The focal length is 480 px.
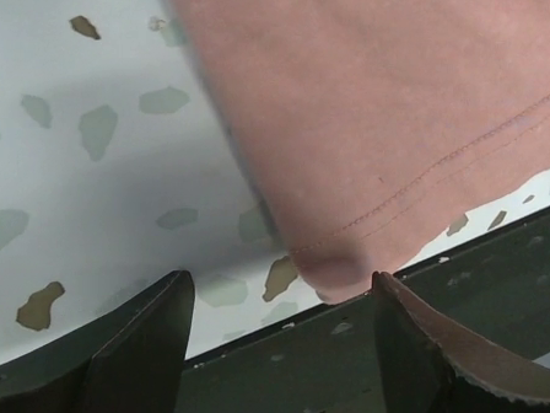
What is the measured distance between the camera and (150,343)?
10.8 centimetres

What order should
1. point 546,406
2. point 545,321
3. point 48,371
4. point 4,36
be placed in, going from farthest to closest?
1. point 545,321
2. point 4,36
3. point 48,371
4. point 546,406

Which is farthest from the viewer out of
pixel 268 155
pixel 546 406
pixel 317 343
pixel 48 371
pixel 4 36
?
pixel 317 343

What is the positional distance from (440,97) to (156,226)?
9.2 cm

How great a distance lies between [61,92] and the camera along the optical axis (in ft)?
0.358

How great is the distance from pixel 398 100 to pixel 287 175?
3.9cm

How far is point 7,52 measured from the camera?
10.1 cm

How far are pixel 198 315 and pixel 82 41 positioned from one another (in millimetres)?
95

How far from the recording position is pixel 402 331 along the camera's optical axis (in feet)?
0.336

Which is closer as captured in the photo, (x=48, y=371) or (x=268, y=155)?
(x=48, y=371)

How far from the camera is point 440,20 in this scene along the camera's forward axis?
0.127 m

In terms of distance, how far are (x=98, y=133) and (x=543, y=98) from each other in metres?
0.140

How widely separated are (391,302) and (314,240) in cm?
4.4

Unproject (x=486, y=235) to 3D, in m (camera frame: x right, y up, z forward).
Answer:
(0.087, -0.012, 0.191)

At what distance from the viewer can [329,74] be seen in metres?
0.127

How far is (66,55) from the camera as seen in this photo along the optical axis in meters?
0.105

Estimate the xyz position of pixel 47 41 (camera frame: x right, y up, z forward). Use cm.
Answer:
(-4.8, 3.5, 10.2)

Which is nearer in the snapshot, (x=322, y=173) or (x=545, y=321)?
(x=322, y=173)

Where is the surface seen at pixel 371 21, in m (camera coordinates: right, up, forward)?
(0.025, 0.048, 0.122)

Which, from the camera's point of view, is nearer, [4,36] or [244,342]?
[4,36]

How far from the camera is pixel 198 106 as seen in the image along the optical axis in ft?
0.397

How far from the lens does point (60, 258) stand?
0.441 feet

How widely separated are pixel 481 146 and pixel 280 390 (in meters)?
0.124
